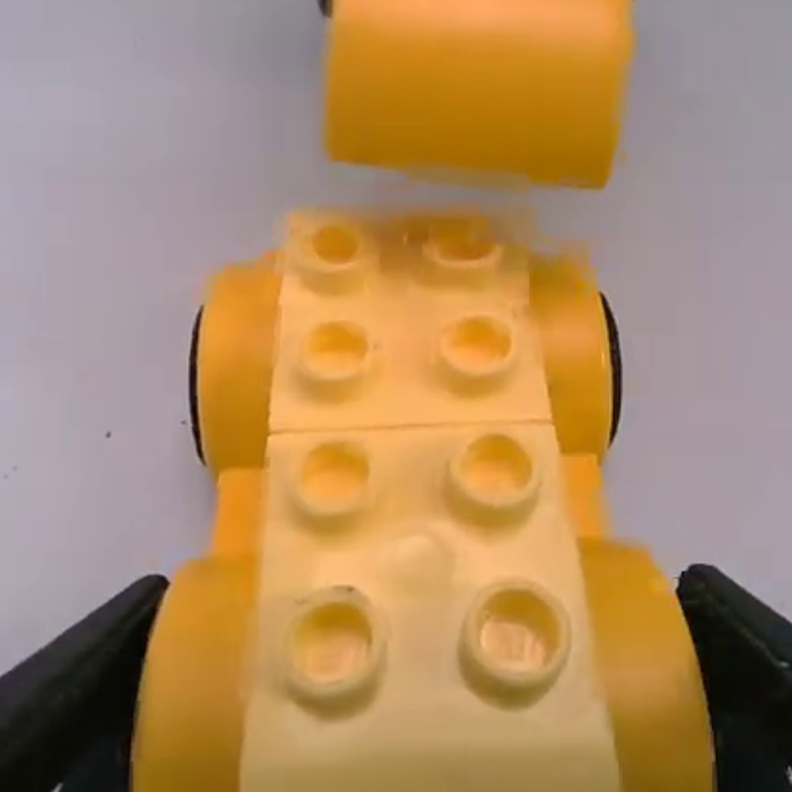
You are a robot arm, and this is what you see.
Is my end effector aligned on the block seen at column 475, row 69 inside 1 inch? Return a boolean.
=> False
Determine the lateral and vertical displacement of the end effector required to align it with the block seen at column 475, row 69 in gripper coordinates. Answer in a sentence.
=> Aligning the claw with the block seen at column 475, row 69 in the gripper's own frame takes 5 millimeters right and 64 millimeters up.
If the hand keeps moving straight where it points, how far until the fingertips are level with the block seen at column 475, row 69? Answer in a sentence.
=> Along the tool axis, the block seen at column 475, row 69 sits beyond the tool tip by 16 millimeters.
